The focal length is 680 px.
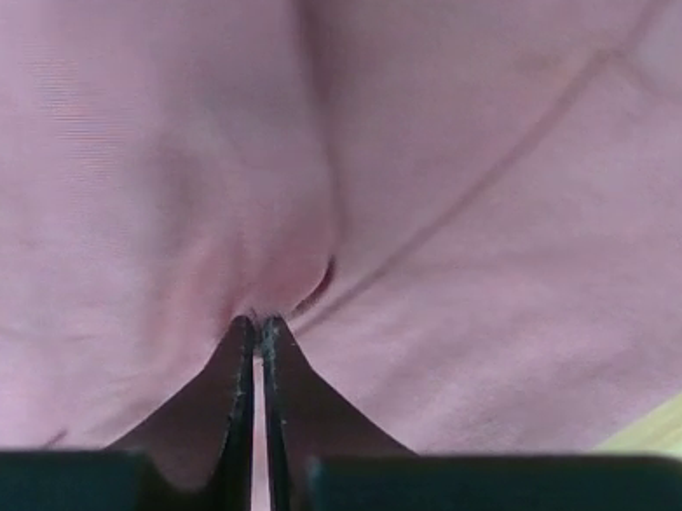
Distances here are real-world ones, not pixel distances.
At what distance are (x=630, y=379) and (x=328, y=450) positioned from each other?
0.107 meters

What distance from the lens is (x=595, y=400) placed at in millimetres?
169

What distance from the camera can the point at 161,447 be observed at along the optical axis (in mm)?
81

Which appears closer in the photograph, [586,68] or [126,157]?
[586,68]

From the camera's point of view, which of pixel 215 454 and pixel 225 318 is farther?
pixel 225 318

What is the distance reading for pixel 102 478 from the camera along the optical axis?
3.3 cm

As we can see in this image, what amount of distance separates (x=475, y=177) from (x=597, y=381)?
0.060 metres

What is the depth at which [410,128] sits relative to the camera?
14.3cm

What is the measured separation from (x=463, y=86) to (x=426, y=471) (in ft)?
0.374

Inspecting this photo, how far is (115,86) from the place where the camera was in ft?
0.483

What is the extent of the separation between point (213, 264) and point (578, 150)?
0.086 m

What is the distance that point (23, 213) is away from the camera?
0.167 metres

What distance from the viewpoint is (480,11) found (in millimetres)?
131

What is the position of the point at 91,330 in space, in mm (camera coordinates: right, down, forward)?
(-69, 21, 182)

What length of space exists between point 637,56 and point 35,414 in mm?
187

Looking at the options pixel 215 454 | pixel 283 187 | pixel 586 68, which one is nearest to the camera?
pixel 215 454

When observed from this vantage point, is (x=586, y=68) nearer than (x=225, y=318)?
Yes

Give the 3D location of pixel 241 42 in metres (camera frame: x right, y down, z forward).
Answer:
(-0.021, -0.044, 0.139)

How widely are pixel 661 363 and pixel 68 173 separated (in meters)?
0.146

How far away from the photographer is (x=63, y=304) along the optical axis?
0.587 ft

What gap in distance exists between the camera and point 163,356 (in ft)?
0.601

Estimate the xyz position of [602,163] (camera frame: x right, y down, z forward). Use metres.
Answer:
(0.052, -0.019, 0.142)

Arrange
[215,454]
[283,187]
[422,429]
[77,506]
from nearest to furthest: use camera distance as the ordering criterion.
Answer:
[77,506] → [215,454] → [283,187] → [422,429]
